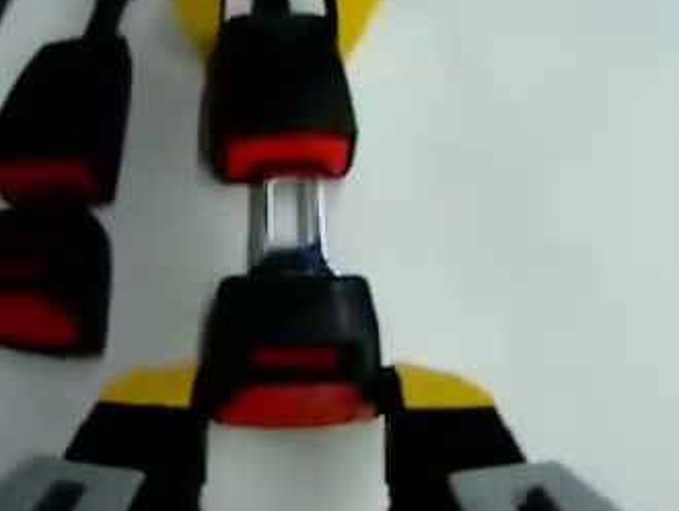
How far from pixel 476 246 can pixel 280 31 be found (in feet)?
0.377

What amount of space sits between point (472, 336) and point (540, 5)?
0.222 meters

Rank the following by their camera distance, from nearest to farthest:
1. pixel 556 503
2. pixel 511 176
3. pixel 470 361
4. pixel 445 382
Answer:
pixel 556 503 < pixel 445 382 < pixel 470 361 < pixel 511 176

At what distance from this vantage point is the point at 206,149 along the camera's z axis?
0.533ft

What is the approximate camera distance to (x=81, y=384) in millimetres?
128

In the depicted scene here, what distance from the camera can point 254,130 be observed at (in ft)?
0.440

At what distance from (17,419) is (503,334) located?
0.592 feet

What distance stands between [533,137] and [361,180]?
0.305 feet

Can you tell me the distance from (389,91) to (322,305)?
0.352ft

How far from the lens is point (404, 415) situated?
0.294 ft

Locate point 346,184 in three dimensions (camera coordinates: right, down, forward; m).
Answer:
(0.003, -0.027, 0.167)

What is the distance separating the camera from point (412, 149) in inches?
6.96

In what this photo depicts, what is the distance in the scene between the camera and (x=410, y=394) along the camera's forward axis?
9.8 cm

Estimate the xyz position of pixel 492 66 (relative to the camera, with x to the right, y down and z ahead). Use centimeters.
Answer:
(8.3, -9.3, 20.2)

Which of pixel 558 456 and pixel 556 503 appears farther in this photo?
pixel 558 456

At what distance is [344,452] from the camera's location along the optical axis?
0.136 m

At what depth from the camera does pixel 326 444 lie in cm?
13.6

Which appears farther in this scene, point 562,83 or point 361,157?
point 562,83

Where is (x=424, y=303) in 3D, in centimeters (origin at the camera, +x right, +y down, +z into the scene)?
(3.1, 1.8, 15.7)

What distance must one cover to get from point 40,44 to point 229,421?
0.669ft

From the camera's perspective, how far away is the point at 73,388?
0.415 feet

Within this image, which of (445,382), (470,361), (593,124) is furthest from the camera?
(593,124)
